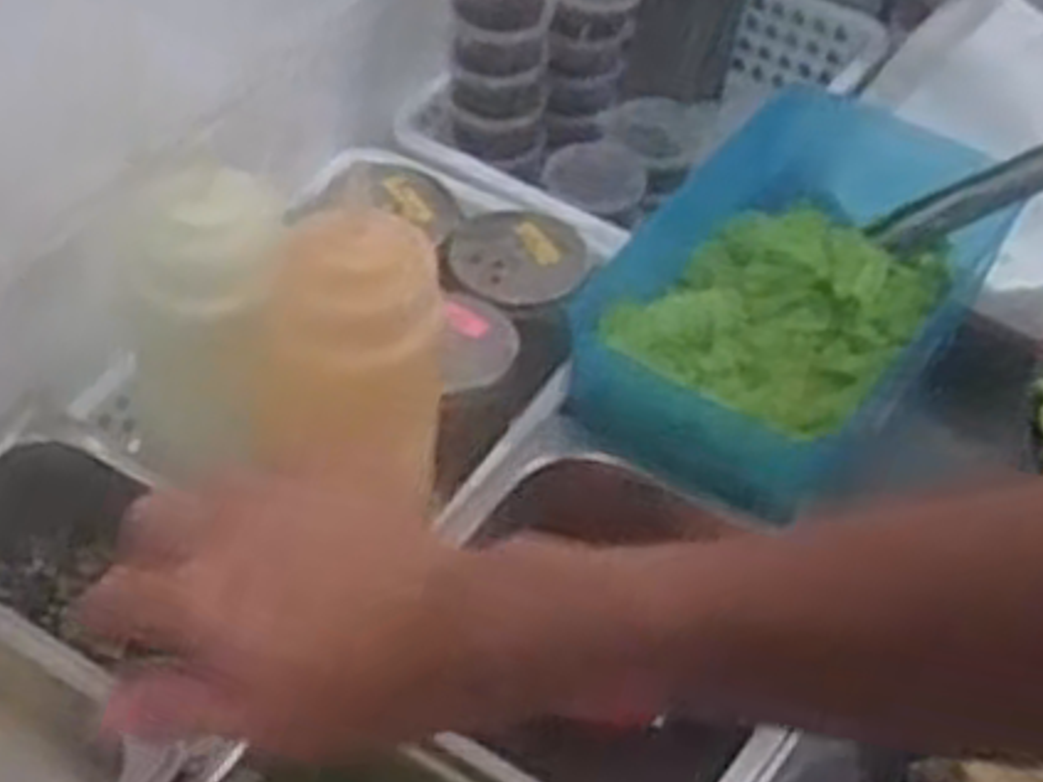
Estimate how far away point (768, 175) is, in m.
0.733
